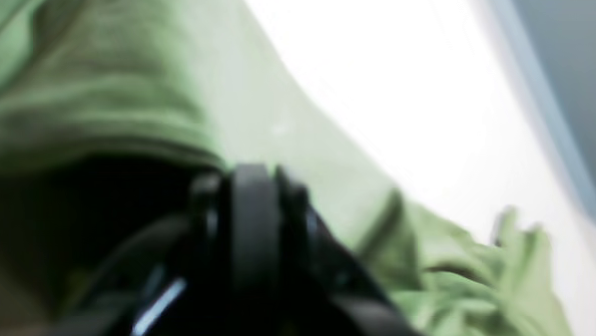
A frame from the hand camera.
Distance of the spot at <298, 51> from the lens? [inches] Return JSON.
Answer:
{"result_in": 14.2}
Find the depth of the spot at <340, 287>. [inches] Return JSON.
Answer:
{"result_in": 3.3}
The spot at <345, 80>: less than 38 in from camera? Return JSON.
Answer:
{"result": true}
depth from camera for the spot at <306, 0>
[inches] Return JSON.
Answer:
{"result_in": 15.2}
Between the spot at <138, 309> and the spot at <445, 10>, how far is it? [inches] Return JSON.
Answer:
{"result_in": 21.5}
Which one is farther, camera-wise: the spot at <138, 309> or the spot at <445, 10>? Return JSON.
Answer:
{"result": "spot at <445, 10>"}
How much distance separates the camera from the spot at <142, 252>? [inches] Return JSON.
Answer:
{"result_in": 3.5}
